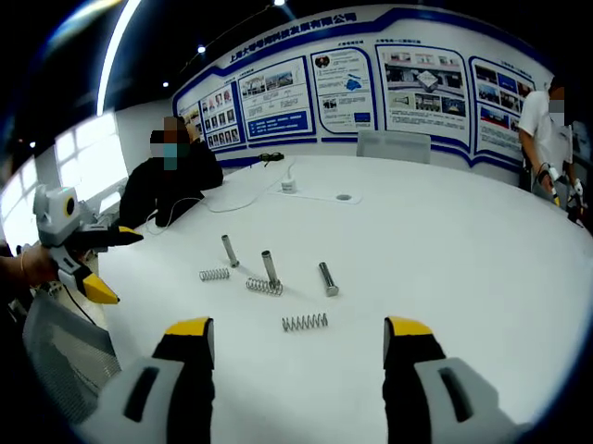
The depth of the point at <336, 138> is 210 cm.
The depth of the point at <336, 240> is 35 cm.
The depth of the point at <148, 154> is 329 cm.
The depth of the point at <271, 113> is 233 cm.
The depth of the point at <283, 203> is 53 cm.
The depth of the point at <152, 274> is 31 cm.
